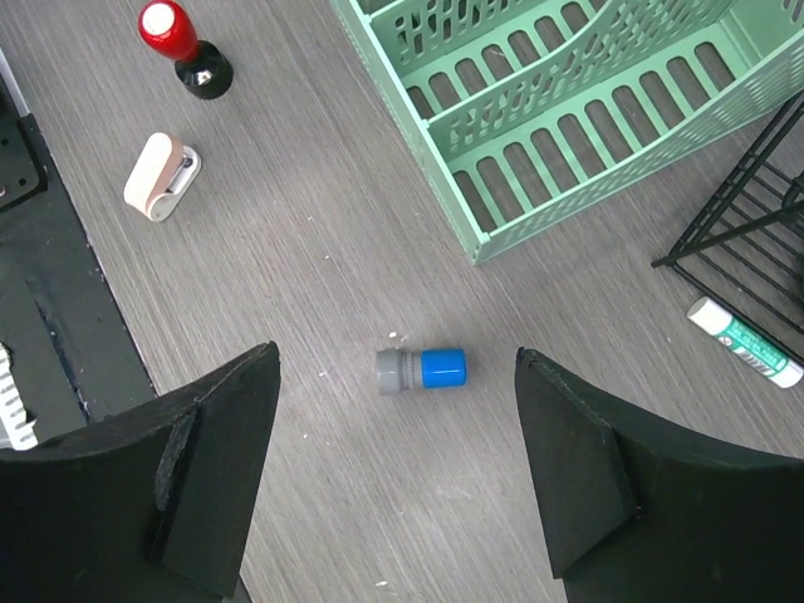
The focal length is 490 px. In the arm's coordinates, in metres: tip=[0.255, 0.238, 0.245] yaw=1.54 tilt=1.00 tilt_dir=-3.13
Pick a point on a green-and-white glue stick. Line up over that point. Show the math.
Green-and-white glue stick: pixel (707, 314)
Going straight down, the gripper lands at: (419, 362)
Error right in the picture ≈ 0.203 m
Error up in the picture ≈ 0.033 m
Picture right, in the arm's axes = (cos(yaw), sin(yaw)) = (cos(1.54), sin(1.54)) = (0.031, 1.000)
Picture up, in the arm's axes = (-sin(yaw), cos(yaw)) = (-1.000, 0.031)
Move = error right × picture right + error up × picture up = 0.203 × (0.031, 1.000) + 0.033 × (-1.000, 0.031) = (-0.027, 0.204) m
New position = tip + move = (0.255, 0.238) + (-0.027, 0.204) = (0.228, 0.442) m
Distance to move = √((-0.027)² + 0.204²) = 0.206 m
Lined up before moving (within 0.02 m)? 0.206 ≥ 0.02, so no
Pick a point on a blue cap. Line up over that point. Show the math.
Blue cap: pixel (442, 364)
Going straight down, the gripper lands at: (419, 362)
Error right in the picture ≈ 0.016 m
Error up in the picture ≈ -0.002 m
Picture right, in the arm's axes = (cos(yaw), sin(yaw)) = (cos(1.54), sin(1.54)) = (0.031, 1.000)
Picture up, in the arm's axes = (-sin(yaw), cos(yaw)) = (-1.000, 0.031)
Move = error right × picture right + error up × picture up = 0.016 × (0.031, 1.000) + (-0.002) × (-1.000, 0.031) = (0.002, 0.016) m
New position = tip + move = (0.255, 0.238) + (0.002, 0.016) = (0.257, 0.254) m
Distance to move = √(0.002² + 0.016²) = 0.016 m
Lined up before moving (within 0.02 m)? 0.016 < 0.02, so yes
